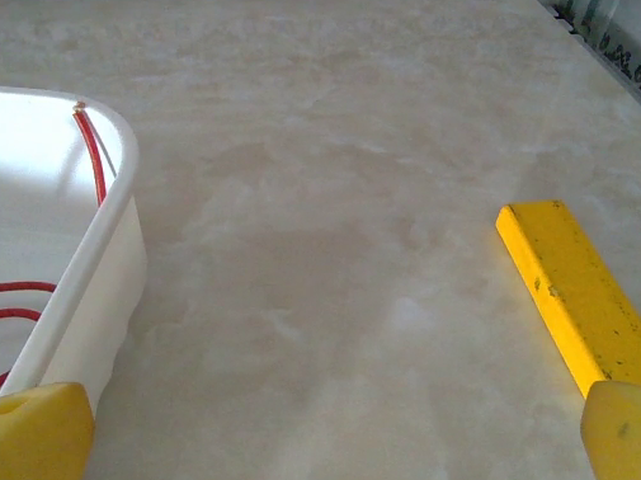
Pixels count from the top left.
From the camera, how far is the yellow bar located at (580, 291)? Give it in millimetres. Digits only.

194

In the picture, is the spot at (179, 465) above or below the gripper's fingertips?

Below

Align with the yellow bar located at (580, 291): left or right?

right

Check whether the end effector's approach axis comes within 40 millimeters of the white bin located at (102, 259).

No

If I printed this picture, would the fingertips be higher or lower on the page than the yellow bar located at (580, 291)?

Lower

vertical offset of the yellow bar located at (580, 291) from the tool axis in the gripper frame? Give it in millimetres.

37 down

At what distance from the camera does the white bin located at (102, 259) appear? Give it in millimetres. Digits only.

147

